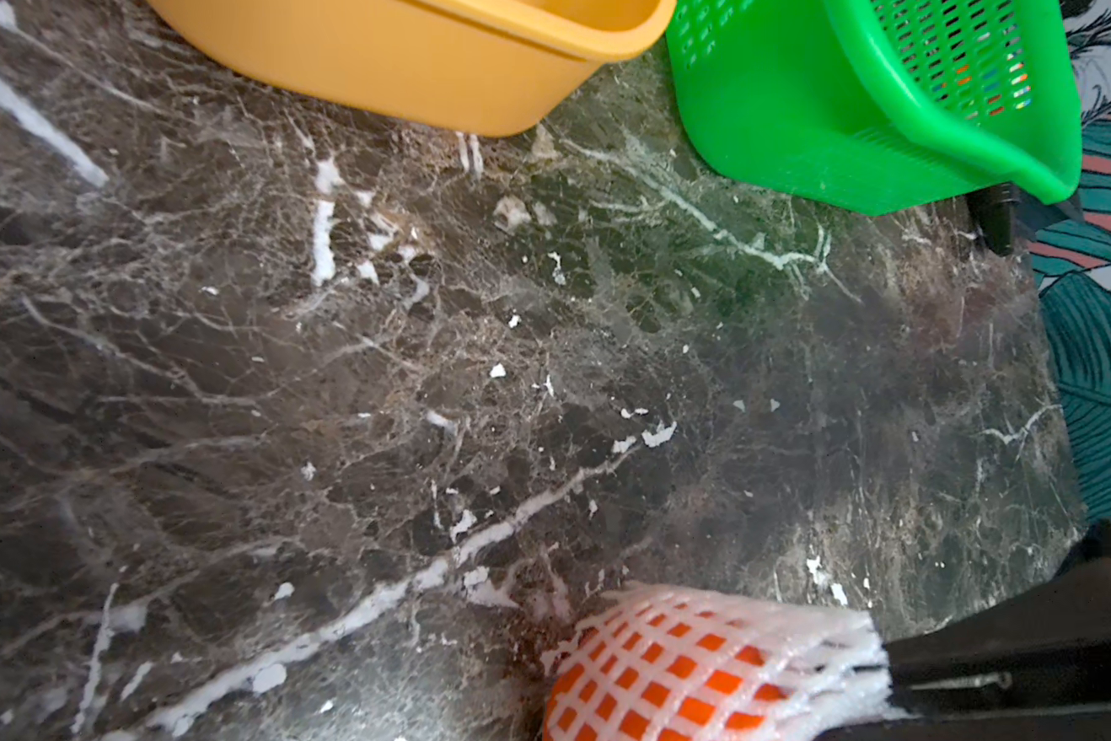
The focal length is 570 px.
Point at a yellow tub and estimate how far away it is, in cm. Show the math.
Pixel: (453, 45)
Opposite edges: (199, 49), (645, 49)
Span in pixels = 645 − 199 = 446 px
Actual span ≈ 12.2 cm
Distance from the camera = focal length × actual span ÷ span in pixels = 570 × 12.2 ÷ 446 = 15.6 cm
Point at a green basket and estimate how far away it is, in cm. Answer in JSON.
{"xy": [874, 87], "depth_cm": 19.0}
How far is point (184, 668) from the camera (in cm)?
13.9
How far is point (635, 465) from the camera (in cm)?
23.2
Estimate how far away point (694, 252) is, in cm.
27.1
